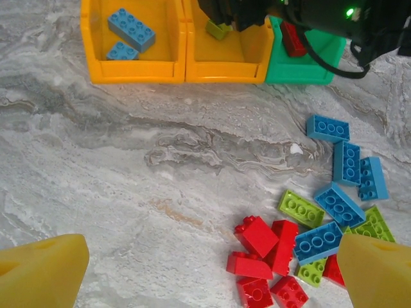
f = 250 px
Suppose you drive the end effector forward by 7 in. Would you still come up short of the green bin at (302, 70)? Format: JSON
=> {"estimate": true}
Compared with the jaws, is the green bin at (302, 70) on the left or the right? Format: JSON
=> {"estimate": "right"}
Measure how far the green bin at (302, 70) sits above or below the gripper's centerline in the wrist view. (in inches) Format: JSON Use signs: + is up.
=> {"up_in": 0.9}
